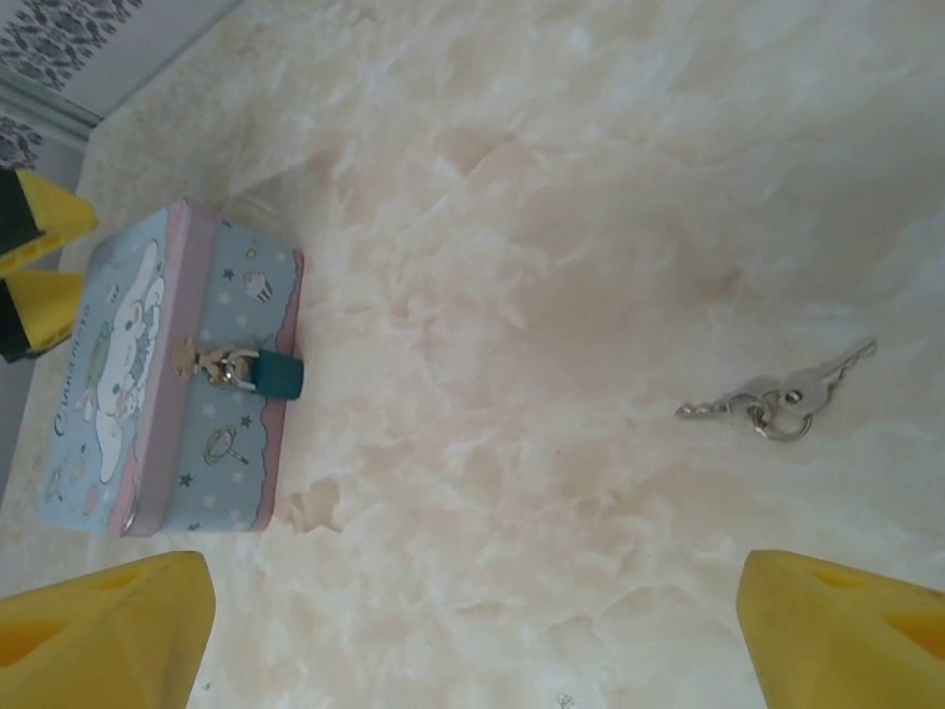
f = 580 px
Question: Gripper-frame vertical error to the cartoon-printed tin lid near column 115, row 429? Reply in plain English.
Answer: Move the gripper 8.3 cm down.

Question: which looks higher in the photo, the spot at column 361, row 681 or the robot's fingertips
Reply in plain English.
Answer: The robot's fingertips are higher in the photo.

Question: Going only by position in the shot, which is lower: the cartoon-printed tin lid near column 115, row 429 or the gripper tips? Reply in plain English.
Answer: The gripper tips are lower in the shot.

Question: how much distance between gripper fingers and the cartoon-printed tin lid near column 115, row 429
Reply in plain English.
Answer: I estimate 26.4 cm.

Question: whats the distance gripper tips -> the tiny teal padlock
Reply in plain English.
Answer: Approximately 24.9 cm.

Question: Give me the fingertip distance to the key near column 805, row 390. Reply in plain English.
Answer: 13.2 cm, roughly.

